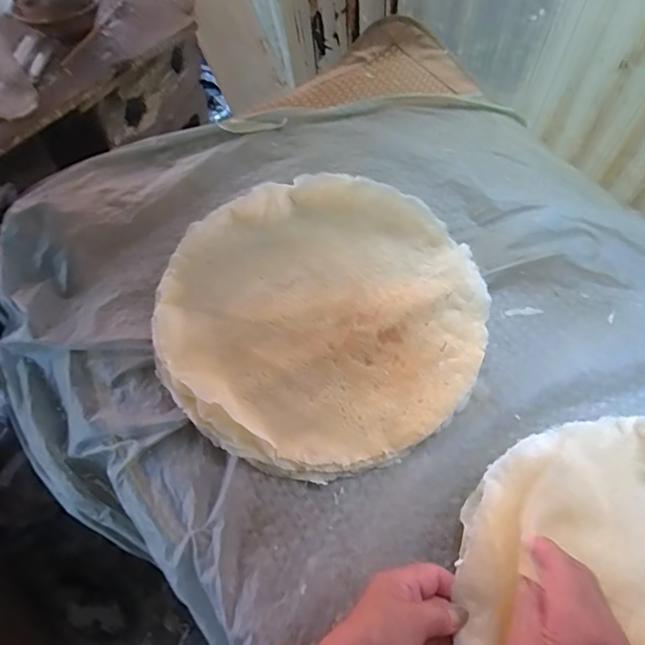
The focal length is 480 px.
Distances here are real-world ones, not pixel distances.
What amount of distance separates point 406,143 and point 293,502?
1.666 feet

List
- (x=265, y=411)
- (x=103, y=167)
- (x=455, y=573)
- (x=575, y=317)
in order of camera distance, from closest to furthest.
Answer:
(x=455, y=573), (x=265, y=411), (x=575, y=317), (x=103, y=167)

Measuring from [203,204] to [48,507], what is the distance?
28.83 inches

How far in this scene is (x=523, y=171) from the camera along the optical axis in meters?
0.651

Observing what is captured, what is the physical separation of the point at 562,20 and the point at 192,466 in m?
0.827

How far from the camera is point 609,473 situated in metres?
0.401

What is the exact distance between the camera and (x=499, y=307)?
54.2 centimetres

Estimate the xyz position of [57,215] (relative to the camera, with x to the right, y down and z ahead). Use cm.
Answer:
(-33.1, -13.3, 59.8)

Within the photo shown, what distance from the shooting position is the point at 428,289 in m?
0.543

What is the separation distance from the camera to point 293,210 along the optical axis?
602 millimetres

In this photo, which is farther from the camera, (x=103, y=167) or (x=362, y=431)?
(x=103, y=167)

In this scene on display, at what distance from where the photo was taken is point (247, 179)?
2.168 ft

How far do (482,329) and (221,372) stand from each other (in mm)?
277

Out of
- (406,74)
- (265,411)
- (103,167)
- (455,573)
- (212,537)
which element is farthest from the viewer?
(406,74)

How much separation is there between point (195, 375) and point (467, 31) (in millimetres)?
746

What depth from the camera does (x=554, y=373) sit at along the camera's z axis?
49.0 centimetres

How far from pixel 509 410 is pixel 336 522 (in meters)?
0.199

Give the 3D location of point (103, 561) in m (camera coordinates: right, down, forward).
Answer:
(-0.517, 0.563, 1.127)

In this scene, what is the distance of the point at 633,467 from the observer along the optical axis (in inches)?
16.21

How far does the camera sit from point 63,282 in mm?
578

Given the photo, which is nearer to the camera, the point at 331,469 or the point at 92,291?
the point at 331,469

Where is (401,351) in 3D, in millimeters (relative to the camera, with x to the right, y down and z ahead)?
(84, 31, 507)

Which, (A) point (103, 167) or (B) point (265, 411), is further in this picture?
(A) point (103, 167)
